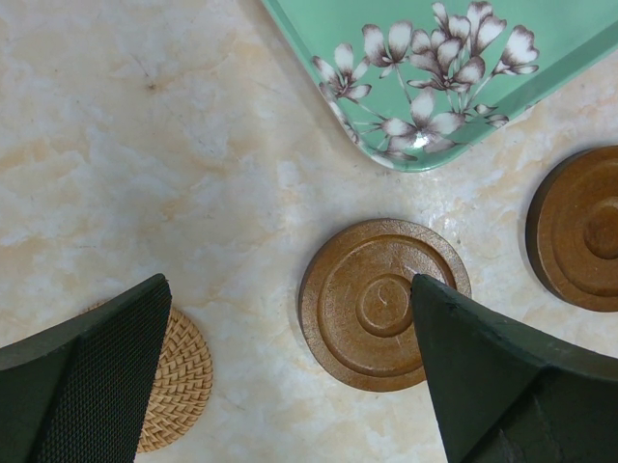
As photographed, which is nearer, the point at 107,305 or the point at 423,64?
the point at 107,305

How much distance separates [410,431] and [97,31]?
31.8 cm

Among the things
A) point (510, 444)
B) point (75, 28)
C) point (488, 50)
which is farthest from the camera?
point (488, 50)

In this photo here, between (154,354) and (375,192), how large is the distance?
0.174m

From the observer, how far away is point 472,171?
0.890 feet

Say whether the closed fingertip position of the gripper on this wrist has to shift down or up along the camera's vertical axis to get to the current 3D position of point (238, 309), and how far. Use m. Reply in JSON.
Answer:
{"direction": "down", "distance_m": 0.029}

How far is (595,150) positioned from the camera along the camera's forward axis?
0.271 metres

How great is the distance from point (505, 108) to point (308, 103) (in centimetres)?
12.0

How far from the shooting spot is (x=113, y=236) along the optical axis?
0.244 m

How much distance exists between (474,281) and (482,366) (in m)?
0.195

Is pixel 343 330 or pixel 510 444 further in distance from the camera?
pixel 343 330

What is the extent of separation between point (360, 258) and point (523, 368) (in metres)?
0.177

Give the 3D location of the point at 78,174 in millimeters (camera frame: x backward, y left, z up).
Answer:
(-237, 135, 34)

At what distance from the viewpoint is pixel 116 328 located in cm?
10.0

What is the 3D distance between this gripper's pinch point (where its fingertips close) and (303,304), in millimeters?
106

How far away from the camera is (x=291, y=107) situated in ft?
0.824

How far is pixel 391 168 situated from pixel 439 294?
0.434 feet

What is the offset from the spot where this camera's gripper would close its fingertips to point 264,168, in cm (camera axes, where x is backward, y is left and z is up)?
(-10.3, 2.0, 5.8)

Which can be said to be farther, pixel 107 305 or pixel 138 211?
pixel 138 211

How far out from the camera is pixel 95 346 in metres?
0.089

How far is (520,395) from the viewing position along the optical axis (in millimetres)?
81

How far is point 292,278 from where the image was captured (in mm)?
261

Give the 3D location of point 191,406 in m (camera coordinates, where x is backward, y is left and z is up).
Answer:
(-0.256, 0.073, -0.109)

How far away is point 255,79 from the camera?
0.810 feet

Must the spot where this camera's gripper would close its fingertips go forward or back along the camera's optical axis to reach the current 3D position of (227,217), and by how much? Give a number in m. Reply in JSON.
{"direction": "forward", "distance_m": 0.103}

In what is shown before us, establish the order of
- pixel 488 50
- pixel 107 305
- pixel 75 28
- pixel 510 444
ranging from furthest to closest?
pixel 488 50
pixel 75 28
pixel 107 305
pixel 510 444

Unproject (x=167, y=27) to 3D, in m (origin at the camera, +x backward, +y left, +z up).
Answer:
(-0.237, 0.082, 0.118)
